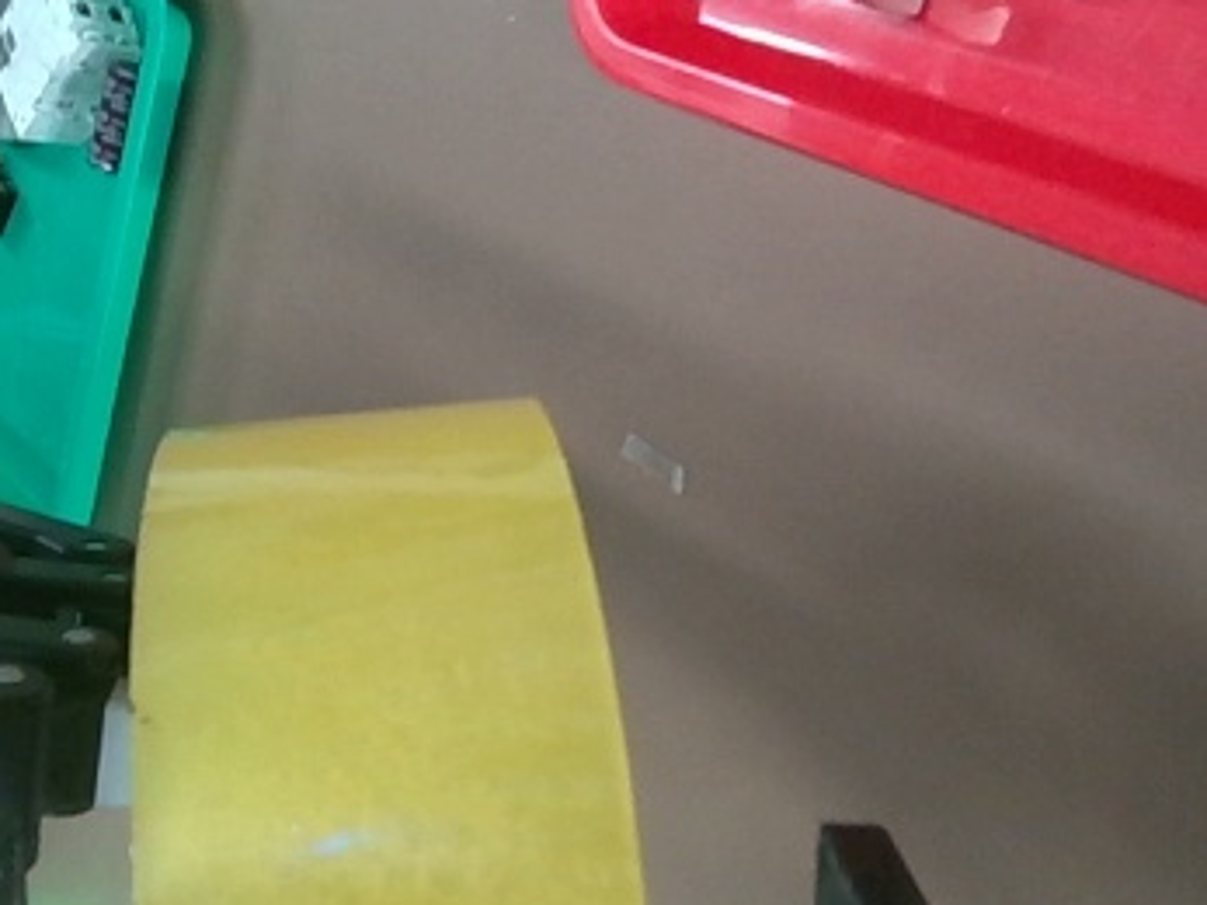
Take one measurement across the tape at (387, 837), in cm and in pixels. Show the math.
Real span ≈ 6.0 cm
Opposite edges: (135, 825), (628, 795)
Span in the image = √((628 - 135)² + (825 - 795)²) = 494 px
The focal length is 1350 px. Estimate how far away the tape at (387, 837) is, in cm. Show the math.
Distance = focal length · real span / span in the image = 1350 · 6.0 / 494 = 16.4 cm
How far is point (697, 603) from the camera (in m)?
0.448
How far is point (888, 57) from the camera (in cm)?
39.4
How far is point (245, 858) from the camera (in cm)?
16.0
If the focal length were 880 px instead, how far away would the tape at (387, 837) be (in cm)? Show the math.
Distance = focal length · real span / span in the image = 880 · 6.0 / 494 = 10.7 cm
